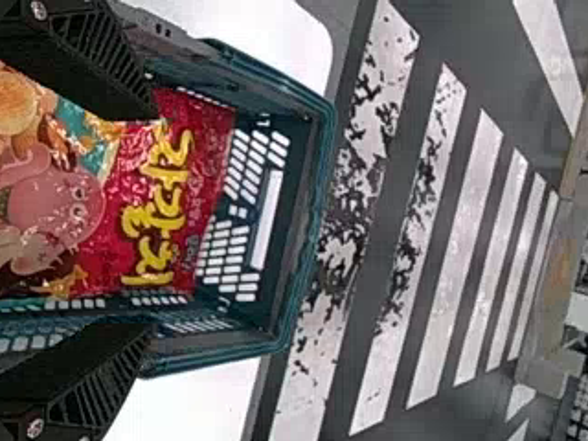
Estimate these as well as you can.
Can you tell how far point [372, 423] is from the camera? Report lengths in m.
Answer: 2.537m
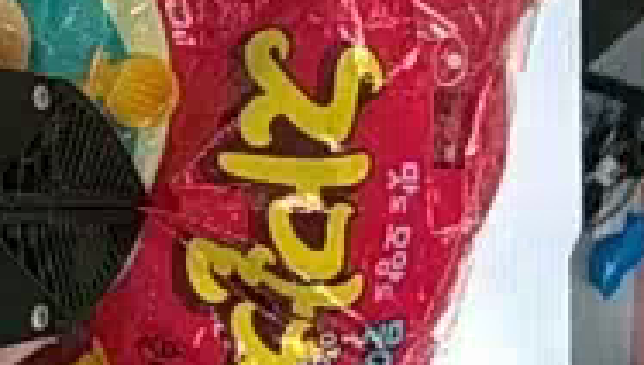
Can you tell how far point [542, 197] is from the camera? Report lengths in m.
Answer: 0.659m
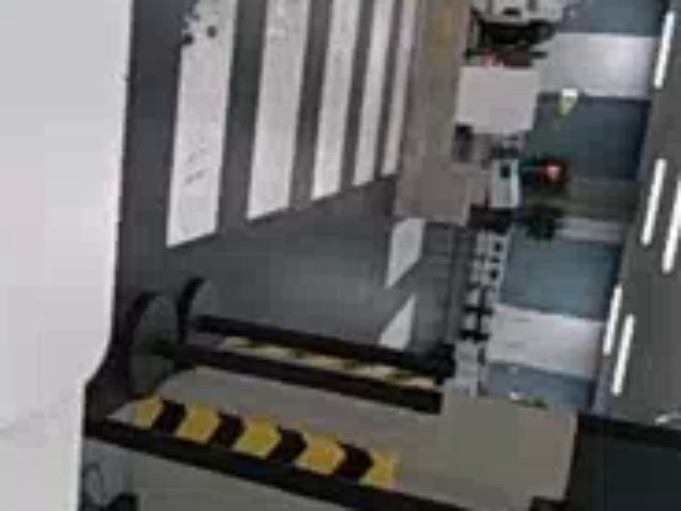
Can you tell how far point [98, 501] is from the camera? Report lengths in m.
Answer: 2.257m
